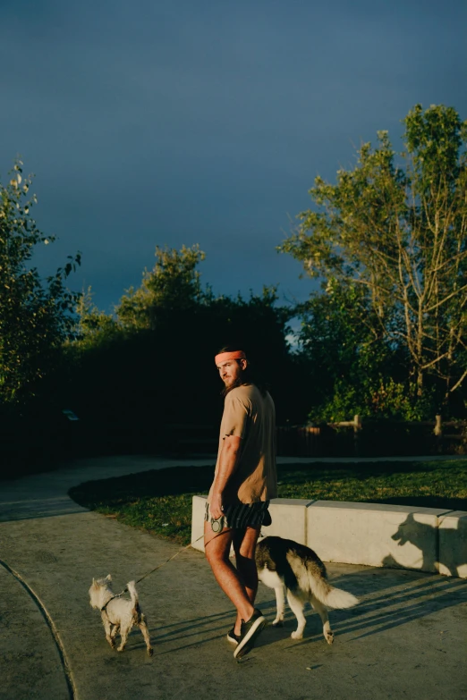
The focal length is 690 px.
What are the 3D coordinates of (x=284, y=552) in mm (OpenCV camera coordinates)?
(349, 1403, 4742)

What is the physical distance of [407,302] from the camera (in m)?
23.9

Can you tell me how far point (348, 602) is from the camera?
4.40m

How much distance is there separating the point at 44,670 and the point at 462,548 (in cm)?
370

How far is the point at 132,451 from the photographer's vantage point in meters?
22.0

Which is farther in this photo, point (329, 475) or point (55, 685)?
point (329, 475)

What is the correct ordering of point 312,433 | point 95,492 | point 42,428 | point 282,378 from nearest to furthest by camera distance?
1. point 95,492
2. point 42,428
3. point 312,433
4. point 282,378

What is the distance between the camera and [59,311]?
14.4 m

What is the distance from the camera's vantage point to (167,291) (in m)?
37.7

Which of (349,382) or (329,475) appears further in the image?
(349,382)

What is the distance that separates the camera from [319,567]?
15.0 ft

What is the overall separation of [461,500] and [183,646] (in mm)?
5637

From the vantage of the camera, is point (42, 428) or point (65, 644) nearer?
point (65, 644)

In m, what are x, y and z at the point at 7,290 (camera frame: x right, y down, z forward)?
(-4.57, -1.19, 13.88)

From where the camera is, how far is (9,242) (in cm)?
1400

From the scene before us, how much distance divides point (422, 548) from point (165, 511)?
4.08 metres

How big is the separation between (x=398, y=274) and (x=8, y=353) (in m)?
15.5

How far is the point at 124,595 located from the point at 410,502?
14.5 feet

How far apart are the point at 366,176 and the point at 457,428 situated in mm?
9558

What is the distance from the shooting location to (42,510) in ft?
31.8

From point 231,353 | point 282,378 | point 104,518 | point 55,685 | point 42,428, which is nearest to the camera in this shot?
point 55,685

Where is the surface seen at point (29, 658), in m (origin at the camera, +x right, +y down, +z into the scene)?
(-1.25, 1.89, 4.21)

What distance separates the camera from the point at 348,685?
150 inches
